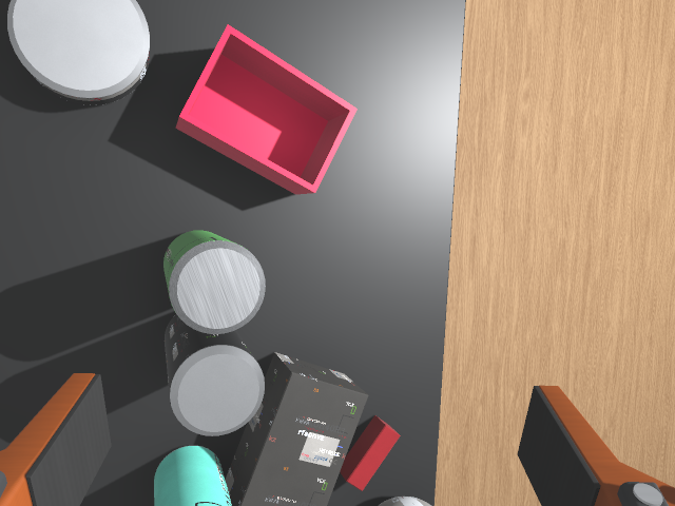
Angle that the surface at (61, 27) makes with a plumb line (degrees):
90 degrees
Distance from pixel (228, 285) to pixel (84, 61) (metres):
0.187 m
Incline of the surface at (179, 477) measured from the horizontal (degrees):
90 degrees
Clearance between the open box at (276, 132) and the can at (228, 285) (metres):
0.060 m
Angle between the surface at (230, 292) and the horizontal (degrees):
0 degrees
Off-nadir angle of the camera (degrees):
21 degrees
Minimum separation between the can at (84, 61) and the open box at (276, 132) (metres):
0.035 m
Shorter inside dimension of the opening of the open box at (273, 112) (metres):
0.063 m
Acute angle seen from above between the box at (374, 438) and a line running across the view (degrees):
51 degrees
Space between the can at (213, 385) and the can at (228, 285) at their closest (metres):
0.006 m
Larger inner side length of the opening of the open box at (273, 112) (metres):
0.099 m
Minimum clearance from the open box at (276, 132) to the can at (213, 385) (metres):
0.113 m
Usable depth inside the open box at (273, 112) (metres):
0.050 m
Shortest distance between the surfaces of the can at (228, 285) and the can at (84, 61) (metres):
0.107 m
